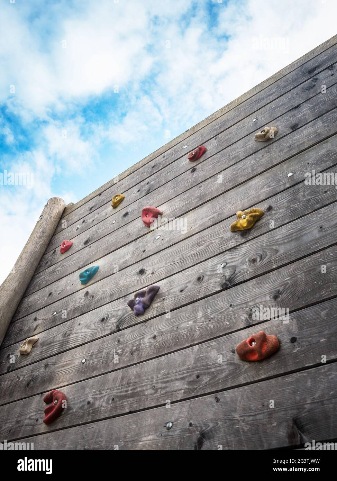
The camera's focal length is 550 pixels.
the purple climbing hold seen at [143, 299] / the small red hold seen at [257, 346] distance (cm) = 54
the spot at pixel [100, 369] distance from lens (cm) = 189
straight-line distance the spot at pixel [310, 249] to the spot at pixel [100, 369] (cm) = 82
the spot at pixel [220, 361] or the purple climbing hold seen at [143, 299] nearer camera = spot at pixel [220, 361]
depth of the small red hold seen at [257, 346] (cm) = 154
range to the spot at pixel [310, 249] (cm) = 164
the spot at pixel [301, 121] depth (cm) = 205
